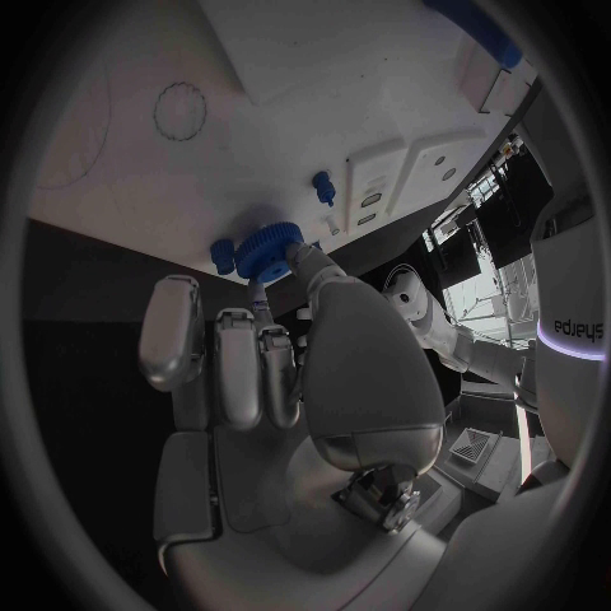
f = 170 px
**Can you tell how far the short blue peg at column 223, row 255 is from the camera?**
The short blue peg at column 223, row 255 sits about 12.9 cm away.

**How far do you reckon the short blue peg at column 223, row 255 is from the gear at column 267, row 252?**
About 3.8 cm.

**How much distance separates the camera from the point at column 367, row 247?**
Looks like 34.4 cm.

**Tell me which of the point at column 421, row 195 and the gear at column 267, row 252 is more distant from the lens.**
Looks like the point at column 421, row 195.

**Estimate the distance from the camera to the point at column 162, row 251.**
Its depth is about 10.4 cm.

